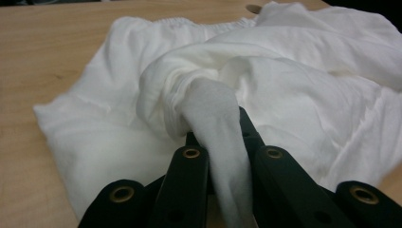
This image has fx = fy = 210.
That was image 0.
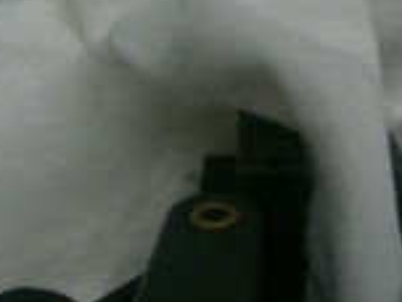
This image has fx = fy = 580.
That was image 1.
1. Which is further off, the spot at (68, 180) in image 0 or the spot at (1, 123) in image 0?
spot at (1, 123) in image 0
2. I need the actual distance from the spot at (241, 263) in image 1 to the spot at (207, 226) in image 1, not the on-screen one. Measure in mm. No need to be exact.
9
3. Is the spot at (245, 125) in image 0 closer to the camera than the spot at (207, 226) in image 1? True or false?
False.
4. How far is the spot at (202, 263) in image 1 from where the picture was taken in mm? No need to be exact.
67
